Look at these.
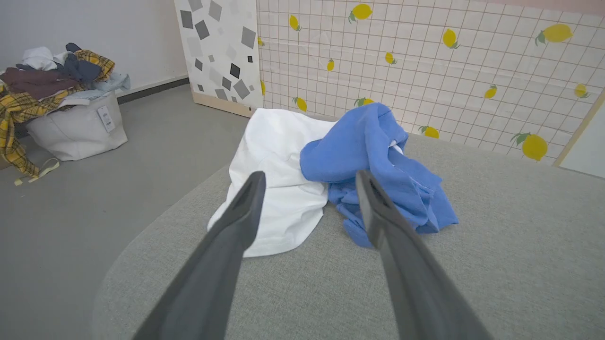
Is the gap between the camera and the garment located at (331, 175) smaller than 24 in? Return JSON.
{"result": true}
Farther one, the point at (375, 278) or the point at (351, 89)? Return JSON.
{"result": "point at (351, 89)"}
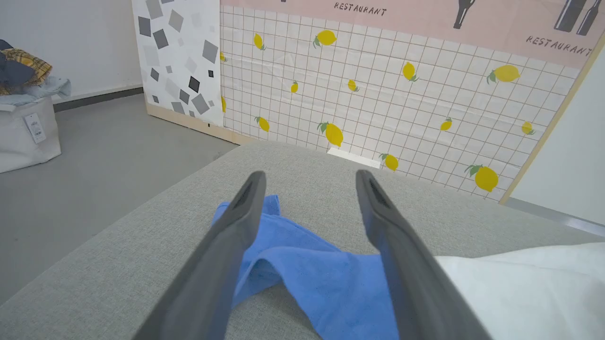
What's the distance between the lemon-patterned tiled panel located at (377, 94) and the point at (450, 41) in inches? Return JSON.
{"result_in": 10.7}
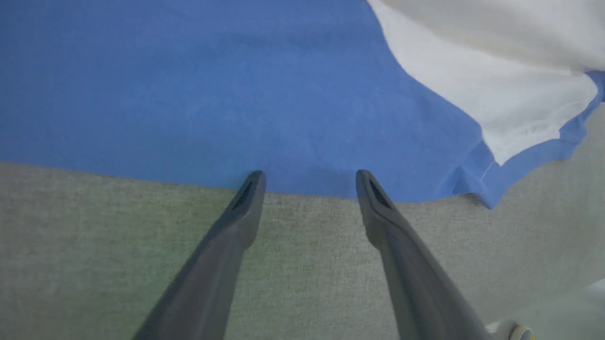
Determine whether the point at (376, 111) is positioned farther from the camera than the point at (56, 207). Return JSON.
{"result": true}
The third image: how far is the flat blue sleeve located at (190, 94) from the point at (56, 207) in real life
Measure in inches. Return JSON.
{"result_in": 2.6}
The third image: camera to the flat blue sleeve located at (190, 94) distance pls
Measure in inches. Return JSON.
{"result_in": 3.9}
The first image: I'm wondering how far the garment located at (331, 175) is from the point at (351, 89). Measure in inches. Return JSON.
{"result_in": 32.3}
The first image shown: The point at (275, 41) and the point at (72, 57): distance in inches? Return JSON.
{"result_in": 33.1}
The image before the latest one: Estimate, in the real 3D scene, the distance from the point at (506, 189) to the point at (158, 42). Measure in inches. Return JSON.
{"result_in": 65.1}
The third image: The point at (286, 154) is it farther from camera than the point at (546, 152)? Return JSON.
{"result": false}
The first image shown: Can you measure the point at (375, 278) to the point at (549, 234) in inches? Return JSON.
{"result_in": 8.7}
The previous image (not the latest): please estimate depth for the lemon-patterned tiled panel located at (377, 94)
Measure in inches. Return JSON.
{"result_in": 34.1}
